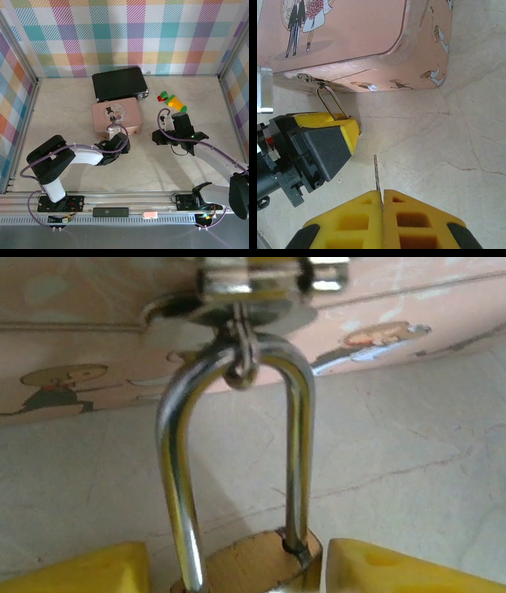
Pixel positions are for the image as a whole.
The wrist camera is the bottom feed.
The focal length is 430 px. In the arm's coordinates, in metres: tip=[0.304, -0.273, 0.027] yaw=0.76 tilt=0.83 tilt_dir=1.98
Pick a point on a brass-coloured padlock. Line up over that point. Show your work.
Brass-coloured padlock: pixel (246, 585)
Where the gripper would land: (236, 563)
Gap right in the picture: about -0.006 m (measured in the arm's xy plane; from this camera angle, the point appears right of the landing spot)
Gap up in the picture: about -0.003 m
Picture right, in the arm's axes = (cos(yaw), sin(yaw)) = (cos(0.76), sin(0.76)) = (0.725, 0.689)
Picture up, in the arm's axes = (-sin(yaw), cos(yaw)) = (-0.689, 0.725)
Move = gap right * picture right + gap up * picture up = -0.006 * (0.725, 0.689) + (-0.003) * (-0.689, 0.725) = (-0.002, -0.006) m
Goal = tip + move = (0.304, -0.273) + (-0.002, -0.006) = (0.302, -0.279) m
Distance to move = sqrt((-0.002)^2 + (-0.006)^2) = 0.006 m
Lined up before the move (within 0.02 m)? 0.006 < 0.02, so yes
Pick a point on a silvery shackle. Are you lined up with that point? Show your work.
Silvery shackle: pixel (175, 465)
Where the gripper would land: (236, 563)
Gap right in the picture: about -0.022 m
Gap up in the picture: about 0.014 m
Picture right, in the arm's axes = (cos(yaw), sin(yaw)) = (cos(0.76), sin(0.76)) = (0.725, 0.689)
Picture up, in the arm's axes = (-sin(yaw), cos(yaw)) = (-0.689, 0.725)
Move = gap right * picture right + gap up * picture up = -0.022 * (0.725, 0.689) + 0.014 * (-0.689, 0.725) = (-0.026, -0.005) m
Goal = tip + move = (0.304, -0.273) + (-0.026, -0.005) = (0.278, -0.278) m
Distance to move = sqrt((-0.026)^2 + (-0.005)^2) = 0.026 m
Lined up (within 0.02 m)? 0.026 >= 0.02, so no
